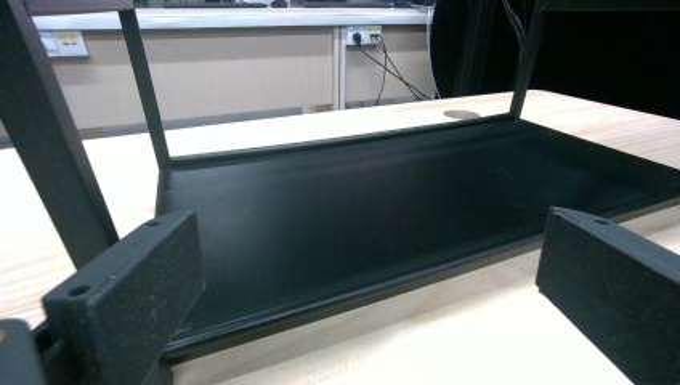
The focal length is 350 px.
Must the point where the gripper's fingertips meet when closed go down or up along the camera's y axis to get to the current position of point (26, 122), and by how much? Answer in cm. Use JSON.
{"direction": "up", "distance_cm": 2.1}

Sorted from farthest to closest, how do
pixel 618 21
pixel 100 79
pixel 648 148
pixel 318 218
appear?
1. pixel 100 79
2. pixel 618 21
3. pixel 648 148
4. pixel 318 218

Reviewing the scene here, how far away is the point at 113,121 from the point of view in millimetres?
1341

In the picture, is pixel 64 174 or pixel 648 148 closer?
pixel 64 174

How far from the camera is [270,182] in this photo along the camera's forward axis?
242 millimetres

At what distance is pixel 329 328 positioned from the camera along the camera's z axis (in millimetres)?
149

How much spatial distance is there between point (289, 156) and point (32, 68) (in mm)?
213

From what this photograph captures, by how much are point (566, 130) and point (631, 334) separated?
0.394 m

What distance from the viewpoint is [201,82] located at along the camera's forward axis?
4.534 feet

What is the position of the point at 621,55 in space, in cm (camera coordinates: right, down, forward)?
(78.3, -37.9, 95.2)

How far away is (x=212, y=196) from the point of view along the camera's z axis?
224mm

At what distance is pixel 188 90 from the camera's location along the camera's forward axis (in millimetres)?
1378

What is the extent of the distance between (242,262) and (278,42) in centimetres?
141.3

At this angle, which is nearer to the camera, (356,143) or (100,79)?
(356,143)

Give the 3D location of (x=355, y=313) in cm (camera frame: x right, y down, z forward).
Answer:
(0.8, 5.4, 15.5)

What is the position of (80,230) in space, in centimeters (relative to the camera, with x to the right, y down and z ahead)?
(-6.3, 0.9, 8.4)

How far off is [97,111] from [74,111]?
7.3 centimetres

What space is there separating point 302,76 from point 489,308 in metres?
1.477

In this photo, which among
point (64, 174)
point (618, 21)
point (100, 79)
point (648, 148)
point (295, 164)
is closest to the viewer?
point (64, 174)

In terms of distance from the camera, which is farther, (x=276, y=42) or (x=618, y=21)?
(x=276, y=42)

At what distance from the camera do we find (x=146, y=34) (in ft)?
4.091

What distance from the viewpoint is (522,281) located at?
0.176 metres

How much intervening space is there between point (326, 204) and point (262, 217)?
0.040 metres

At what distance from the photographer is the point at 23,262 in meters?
0.195

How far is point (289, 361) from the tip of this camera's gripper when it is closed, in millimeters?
70

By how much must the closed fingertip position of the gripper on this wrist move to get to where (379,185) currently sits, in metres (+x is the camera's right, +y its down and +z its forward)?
(0.018, -0.011, 0.126)

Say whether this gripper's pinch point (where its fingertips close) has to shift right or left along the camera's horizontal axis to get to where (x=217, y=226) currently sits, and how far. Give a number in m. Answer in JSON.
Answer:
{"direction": "left", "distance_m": 0.078}
